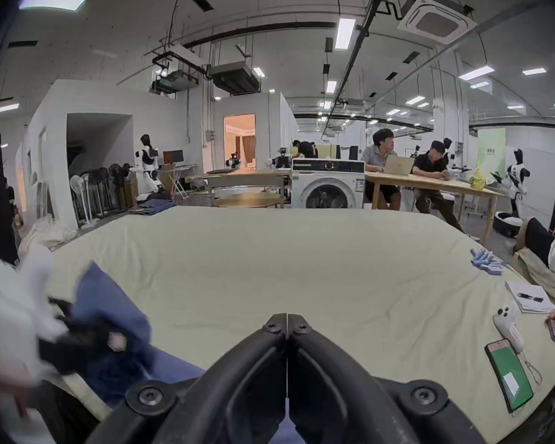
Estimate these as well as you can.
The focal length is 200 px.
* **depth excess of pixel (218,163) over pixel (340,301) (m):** 6.03
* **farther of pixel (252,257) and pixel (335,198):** pixel (335,198)
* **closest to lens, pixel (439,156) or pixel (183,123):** pixel (439,156)
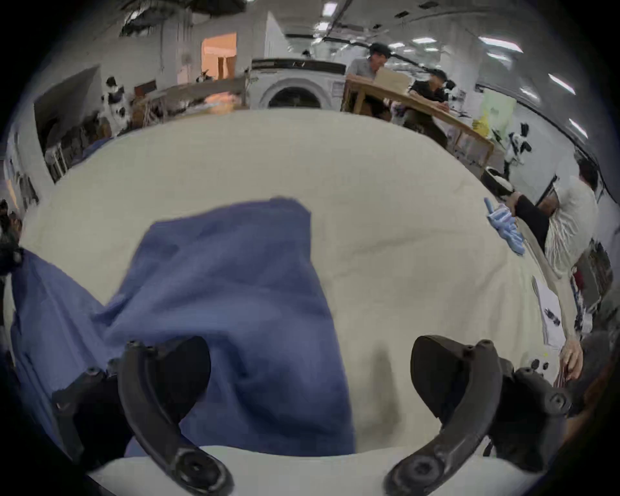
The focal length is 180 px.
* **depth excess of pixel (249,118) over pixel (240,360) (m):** 0.37
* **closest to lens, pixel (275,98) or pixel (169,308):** pixel (169,308)
